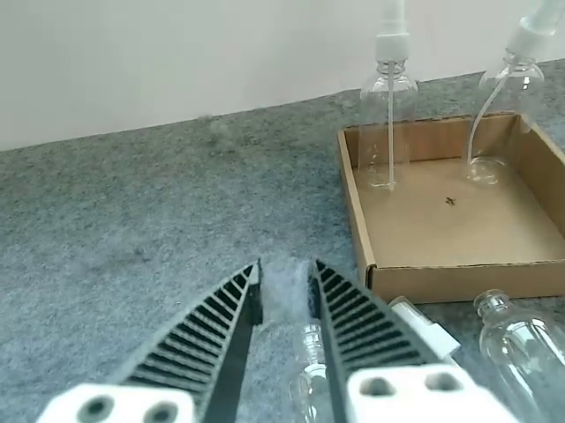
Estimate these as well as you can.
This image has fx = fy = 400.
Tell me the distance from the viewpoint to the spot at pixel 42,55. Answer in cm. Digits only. 39.7
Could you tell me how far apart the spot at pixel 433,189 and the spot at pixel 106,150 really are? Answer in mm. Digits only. 330
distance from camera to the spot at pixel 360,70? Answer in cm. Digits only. 45.2
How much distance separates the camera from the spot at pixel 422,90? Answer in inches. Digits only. 17.8
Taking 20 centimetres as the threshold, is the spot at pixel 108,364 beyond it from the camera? Yes.
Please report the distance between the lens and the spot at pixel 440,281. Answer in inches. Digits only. 9.1
